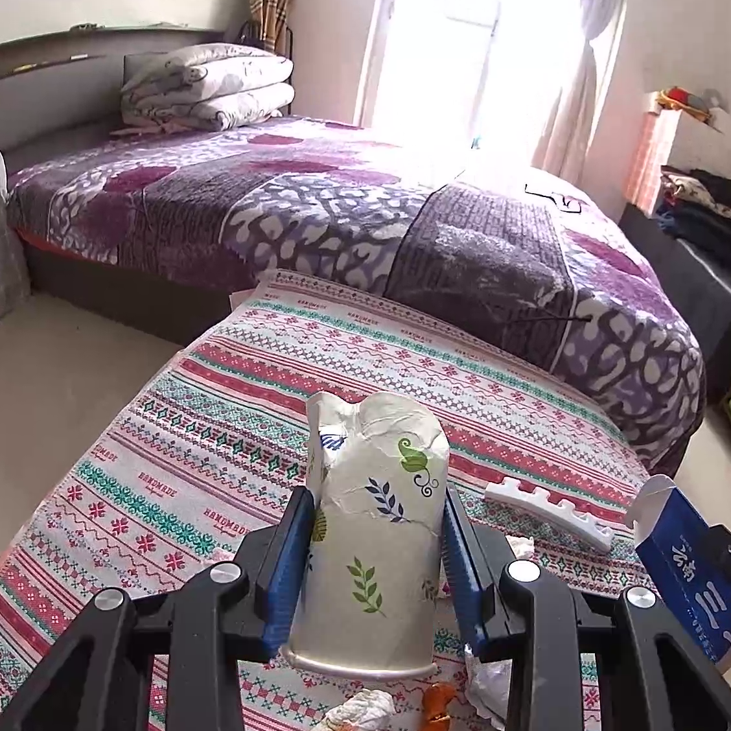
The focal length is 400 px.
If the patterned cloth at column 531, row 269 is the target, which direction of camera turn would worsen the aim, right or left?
left
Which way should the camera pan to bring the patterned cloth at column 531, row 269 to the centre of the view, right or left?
right
